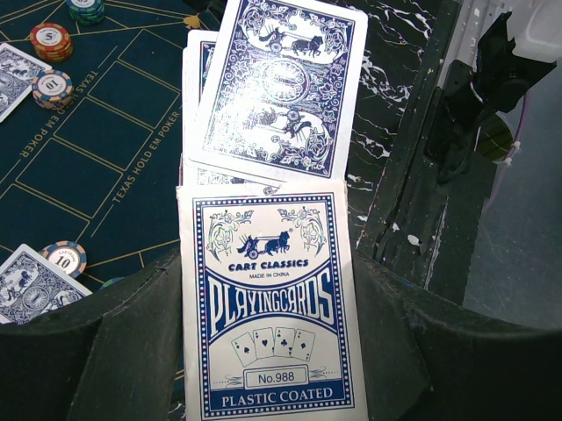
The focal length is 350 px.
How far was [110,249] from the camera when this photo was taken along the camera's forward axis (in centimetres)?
35.6

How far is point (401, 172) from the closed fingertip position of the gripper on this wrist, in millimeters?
382

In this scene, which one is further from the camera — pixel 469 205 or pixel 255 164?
pixel 469 205

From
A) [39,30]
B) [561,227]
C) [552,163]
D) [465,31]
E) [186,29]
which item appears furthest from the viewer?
[465,31]

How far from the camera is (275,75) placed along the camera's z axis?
144 mm

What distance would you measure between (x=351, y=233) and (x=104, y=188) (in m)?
0.293

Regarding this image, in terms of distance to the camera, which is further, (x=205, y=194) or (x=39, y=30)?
(x=39, y=30)

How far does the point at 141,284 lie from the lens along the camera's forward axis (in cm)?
9.8

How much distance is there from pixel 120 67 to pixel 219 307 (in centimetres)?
43.1

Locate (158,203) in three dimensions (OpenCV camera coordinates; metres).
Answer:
(-0.129, -0.011, 0.382)

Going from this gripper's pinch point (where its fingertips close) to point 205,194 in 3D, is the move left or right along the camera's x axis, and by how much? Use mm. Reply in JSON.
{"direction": "left", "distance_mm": 24}

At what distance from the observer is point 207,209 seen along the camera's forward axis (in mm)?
129

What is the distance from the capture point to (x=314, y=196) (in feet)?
0.443

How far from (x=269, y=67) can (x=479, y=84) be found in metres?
0.410

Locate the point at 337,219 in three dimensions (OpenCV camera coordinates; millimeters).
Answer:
(25, 3, 134)

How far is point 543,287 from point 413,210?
215mm

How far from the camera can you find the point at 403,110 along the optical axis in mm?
510

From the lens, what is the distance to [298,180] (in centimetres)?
13.7

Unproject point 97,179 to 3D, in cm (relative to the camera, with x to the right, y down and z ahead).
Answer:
(-19.5, -3.7, 37.5)

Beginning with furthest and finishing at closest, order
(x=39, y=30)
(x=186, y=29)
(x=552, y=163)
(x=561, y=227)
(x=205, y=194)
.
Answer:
(x=552, y=163)
(x=561, y=227)
(x=186, y=29)
(x=39, y=30)
(x=205, y=194)

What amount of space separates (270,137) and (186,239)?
5.2cm

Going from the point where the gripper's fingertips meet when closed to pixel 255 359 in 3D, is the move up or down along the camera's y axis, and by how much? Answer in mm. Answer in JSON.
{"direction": "down", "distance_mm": 34}

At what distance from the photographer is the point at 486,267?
45.9 cm

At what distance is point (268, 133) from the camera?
139 millimetres

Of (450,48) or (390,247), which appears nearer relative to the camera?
(390,247)

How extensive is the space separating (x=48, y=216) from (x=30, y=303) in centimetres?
9.0

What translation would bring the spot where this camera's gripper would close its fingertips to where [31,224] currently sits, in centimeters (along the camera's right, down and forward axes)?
(-24.6, -0.7, 19.7)
